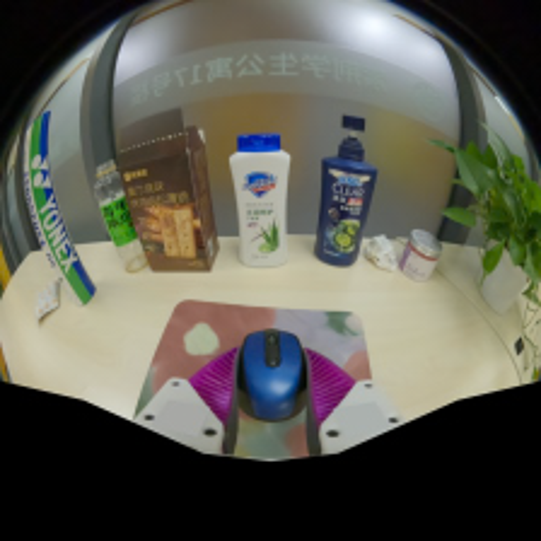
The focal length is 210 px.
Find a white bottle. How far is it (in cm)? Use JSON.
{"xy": [259, 170], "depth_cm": 24.3}
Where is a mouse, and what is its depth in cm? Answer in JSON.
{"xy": [271, 361], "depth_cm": 12.2}
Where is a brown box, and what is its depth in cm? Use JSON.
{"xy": [165, 172], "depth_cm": 22.7}
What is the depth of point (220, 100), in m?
0.32
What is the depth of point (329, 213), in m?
0.29
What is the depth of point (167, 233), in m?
0.29
